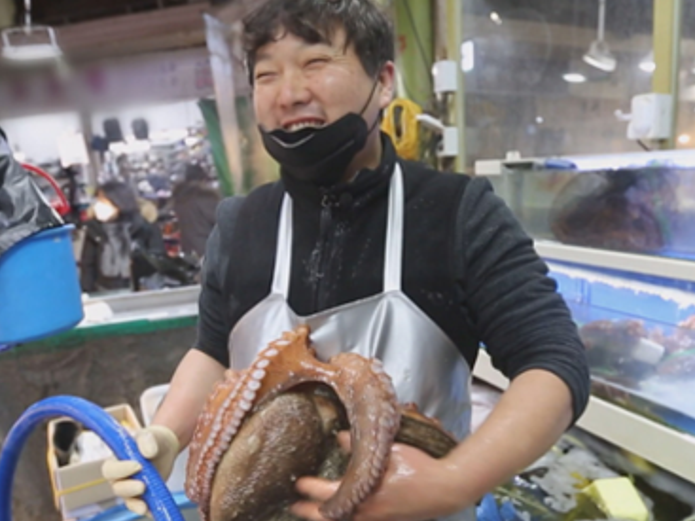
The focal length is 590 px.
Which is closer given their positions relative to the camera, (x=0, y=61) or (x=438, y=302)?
(x=438, y=302)

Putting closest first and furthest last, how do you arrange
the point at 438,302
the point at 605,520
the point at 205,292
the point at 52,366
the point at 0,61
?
the point at 438,302, the point at 205,292, the point at 605,520, the point at 52,366, the point at 0,61

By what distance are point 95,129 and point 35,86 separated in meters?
0.47

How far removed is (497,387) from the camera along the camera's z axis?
2854 millimetres

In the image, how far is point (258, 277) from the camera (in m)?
1.06

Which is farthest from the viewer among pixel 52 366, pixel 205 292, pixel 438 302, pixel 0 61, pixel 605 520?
pixel 0 61

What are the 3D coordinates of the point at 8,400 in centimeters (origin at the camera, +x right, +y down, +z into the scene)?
(-159, 66, 270)

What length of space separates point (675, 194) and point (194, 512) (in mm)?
2126

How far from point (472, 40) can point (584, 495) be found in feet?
9.20

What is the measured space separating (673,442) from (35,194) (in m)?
2.19

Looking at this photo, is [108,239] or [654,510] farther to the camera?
[108,239]

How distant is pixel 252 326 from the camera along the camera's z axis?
1.03 meters

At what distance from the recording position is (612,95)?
115 inches

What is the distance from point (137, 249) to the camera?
14.0 ft

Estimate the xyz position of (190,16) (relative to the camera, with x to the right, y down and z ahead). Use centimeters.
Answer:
(-113, -175, 427)

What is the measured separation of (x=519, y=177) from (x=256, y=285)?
2.33m

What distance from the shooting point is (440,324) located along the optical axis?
96 cm

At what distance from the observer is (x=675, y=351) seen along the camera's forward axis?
2308 mm

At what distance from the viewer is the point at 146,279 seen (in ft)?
13.8

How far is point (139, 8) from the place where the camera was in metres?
4.27

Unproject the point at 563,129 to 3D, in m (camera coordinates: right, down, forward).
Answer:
(1.16, -0.70, 3.20)

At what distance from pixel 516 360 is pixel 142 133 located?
4192mm

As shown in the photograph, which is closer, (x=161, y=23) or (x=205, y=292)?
(x=205, y=292)
